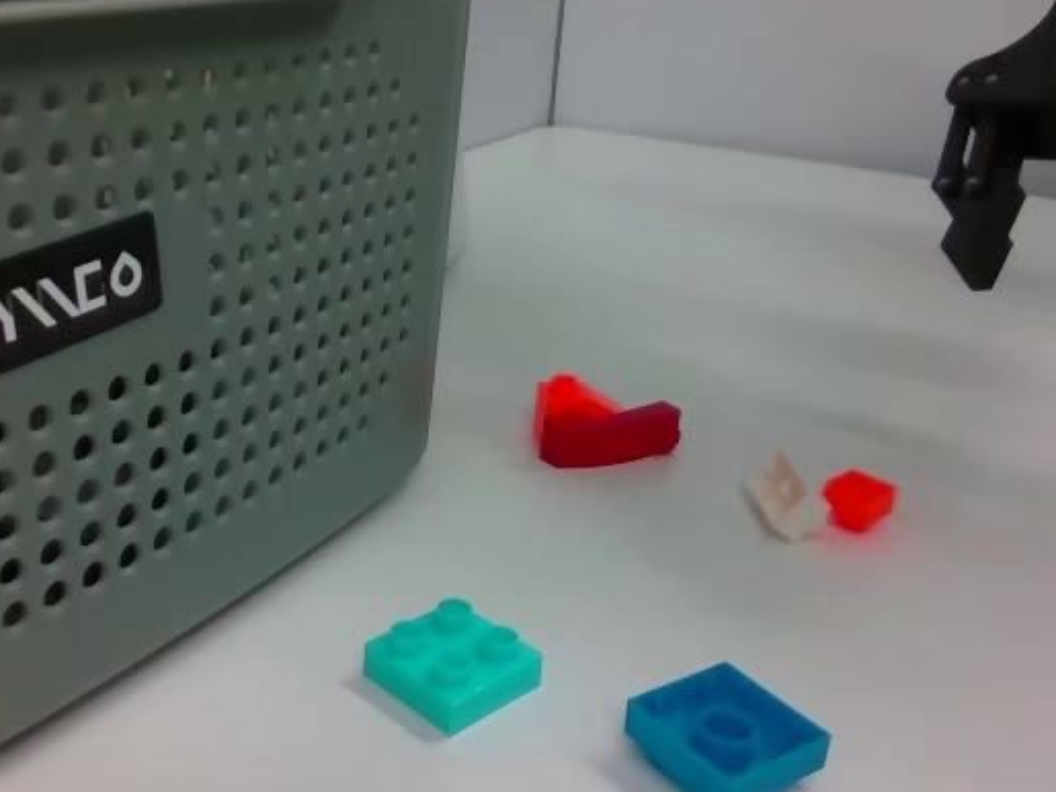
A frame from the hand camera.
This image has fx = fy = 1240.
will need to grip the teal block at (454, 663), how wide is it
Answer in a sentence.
The breadth of the teal block at (454, 663) is about 1.3 in.
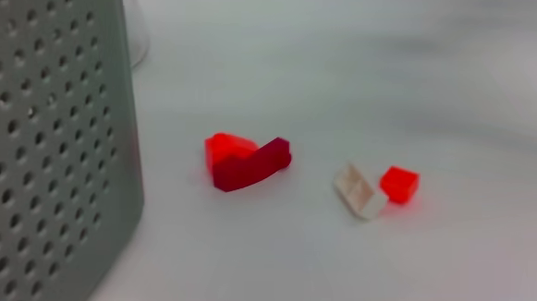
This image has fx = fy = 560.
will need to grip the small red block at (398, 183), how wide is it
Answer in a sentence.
The breadth of the small red block at (398, 183) is about 0.7 in.
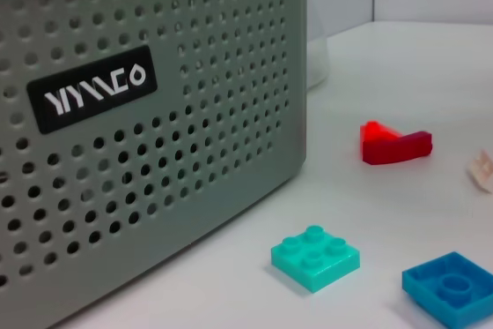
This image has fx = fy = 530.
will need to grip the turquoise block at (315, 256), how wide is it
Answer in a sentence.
The breadth of the turquoise block at (315, 256) is about 1.3 in.
